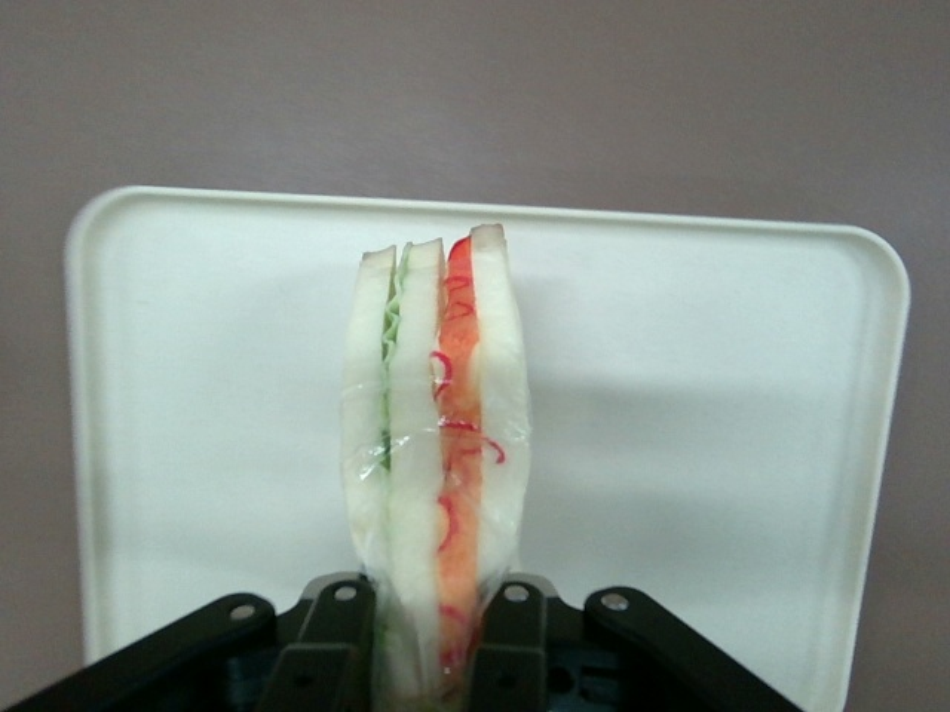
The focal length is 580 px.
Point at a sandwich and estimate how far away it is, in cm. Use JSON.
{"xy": [438, 447], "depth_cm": 14.0}
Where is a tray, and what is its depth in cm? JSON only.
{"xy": [713, 447], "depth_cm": 28.3}
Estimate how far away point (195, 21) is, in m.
0.256
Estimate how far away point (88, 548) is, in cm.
28.6
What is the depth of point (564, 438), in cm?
28.1
